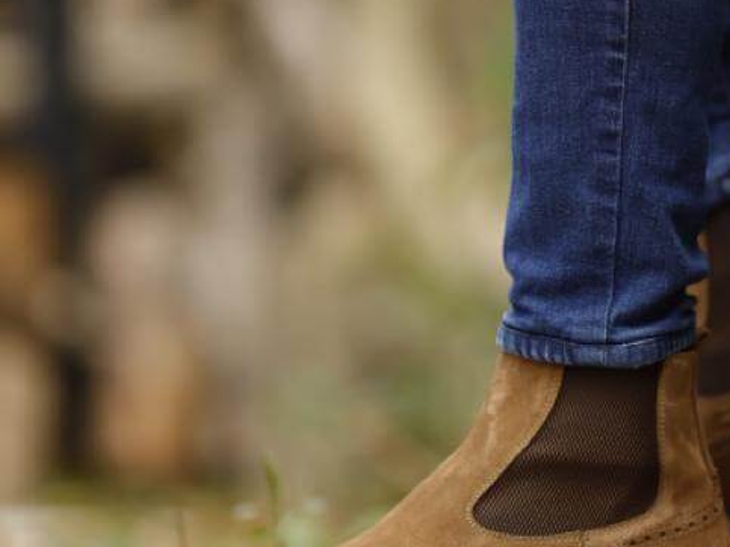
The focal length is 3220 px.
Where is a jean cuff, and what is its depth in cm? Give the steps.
Position in the image: (594, 349)
Edges: (499, 346), (692, 346)
Span in pixels = 692 − 499 = 193 px
Actual span ≈ 9.8 cm
Distance = focal length × actual span / span in pixels = 3220 × 9.8 / 193 = 163.5 cm
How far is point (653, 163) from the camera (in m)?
1.625
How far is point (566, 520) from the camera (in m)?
1.642
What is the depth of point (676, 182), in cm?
163.3
